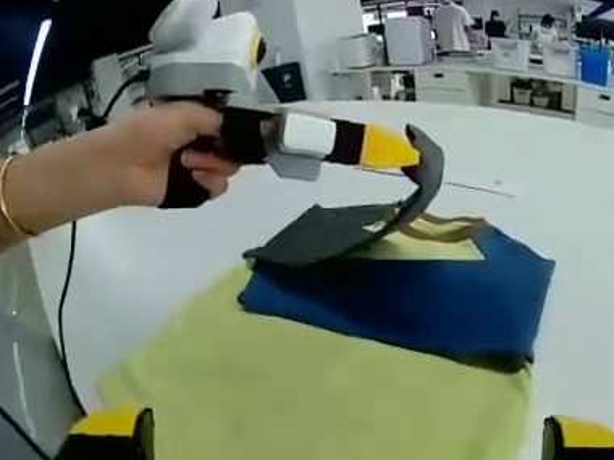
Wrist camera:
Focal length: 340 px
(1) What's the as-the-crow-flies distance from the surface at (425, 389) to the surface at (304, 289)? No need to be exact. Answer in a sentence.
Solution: The 3D distance between the surface at (425, 389) and the surface at (304, 289) comes to 17 cm.
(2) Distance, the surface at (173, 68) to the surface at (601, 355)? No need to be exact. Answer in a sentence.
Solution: The direct distance between the surface at (173, 68) and the surface at (601, 355) works out to 39 cm.
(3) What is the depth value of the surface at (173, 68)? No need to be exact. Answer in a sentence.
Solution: The distance from the camera to the surface at (173, 68) is 18 cm.
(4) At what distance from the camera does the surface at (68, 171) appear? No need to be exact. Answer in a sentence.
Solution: In camera coordinates, the surface at (68, 171) has a depth of 17 cm.
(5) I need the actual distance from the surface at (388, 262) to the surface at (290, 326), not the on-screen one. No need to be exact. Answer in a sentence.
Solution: The direct distance between the surface at (388, 262) and the surface at (290, 326) works out to 13 cm.
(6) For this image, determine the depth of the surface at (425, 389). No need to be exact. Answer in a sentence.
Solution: The camera is separated from the surface at (425, 389) by 23 cm.
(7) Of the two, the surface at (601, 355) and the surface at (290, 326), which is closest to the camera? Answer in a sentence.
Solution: For the surface at (601, 355) versus the surface at (290, 326), closer to the camera is the surface at (601, 355).
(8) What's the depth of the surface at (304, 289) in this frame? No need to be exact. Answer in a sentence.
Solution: From where the picture was taken, the surface at (304, 289) is about 36 cm away.
